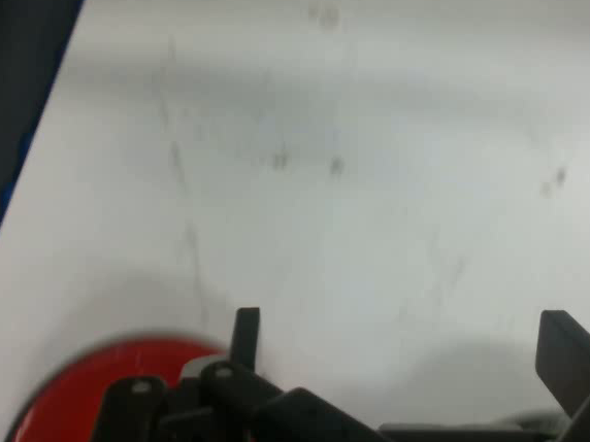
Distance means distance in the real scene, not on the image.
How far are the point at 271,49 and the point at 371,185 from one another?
0.112 meters

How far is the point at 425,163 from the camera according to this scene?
1.211 ft

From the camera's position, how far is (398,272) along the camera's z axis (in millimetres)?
356

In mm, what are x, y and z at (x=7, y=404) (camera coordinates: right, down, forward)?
(-163, 104, 357)

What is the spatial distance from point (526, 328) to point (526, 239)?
4.9 cm

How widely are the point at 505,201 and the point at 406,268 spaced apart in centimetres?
6.9

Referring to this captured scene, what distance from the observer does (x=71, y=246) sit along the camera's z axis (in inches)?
14.79

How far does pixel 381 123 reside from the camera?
0.378 meters

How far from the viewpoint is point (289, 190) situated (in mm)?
372

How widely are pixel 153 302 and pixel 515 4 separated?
0.288 meters

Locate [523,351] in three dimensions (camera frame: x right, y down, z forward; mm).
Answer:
(123, 71, 341)

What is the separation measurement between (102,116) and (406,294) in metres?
0.219

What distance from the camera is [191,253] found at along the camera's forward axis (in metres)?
0.368

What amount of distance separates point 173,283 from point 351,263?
10.4 centimetres

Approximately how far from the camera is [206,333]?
14.00 inches

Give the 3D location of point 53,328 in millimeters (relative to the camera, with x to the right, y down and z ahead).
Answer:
(-140, 62, 365)

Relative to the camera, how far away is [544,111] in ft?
1.215

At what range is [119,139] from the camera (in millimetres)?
392
